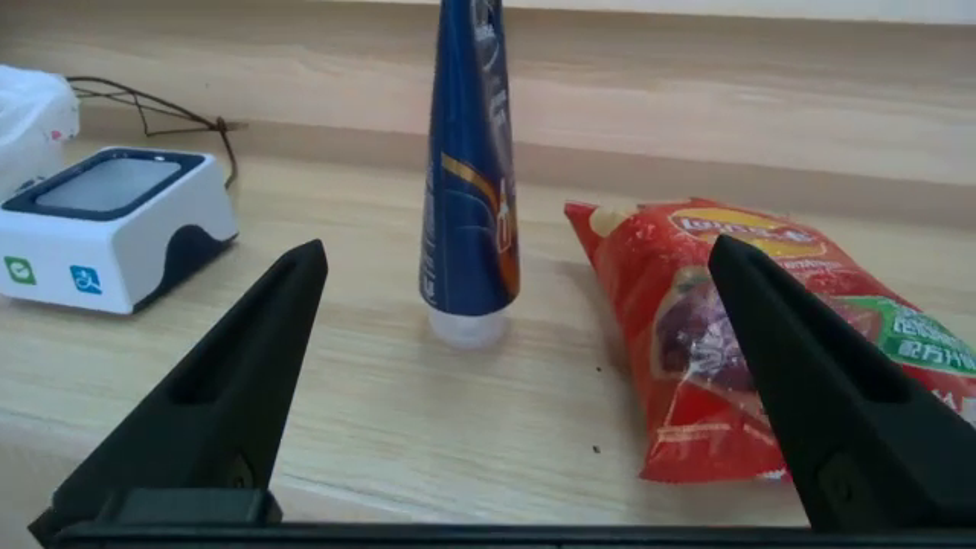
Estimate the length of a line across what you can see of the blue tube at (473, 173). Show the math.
Real size ~ 3.9 cm
Edge pixels: (426, 173), (513, 173)
Size in pixels = 513 - 426 = 87 px
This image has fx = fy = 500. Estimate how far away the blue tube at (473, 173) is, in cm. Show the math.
Depth = focal length * real size / size in pixels = 500 * 3.9 / 87 = 22.4 cm
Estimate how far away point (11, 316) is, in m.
0.301
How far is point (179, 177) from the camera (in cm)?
32.3
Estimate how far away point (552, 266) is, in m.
0.363
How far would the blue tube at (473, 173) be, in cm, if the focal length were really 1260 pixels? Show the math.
Depth = focal length * real size / size in pixels = 1260 * 3.9 / 87 = 56.5 cm
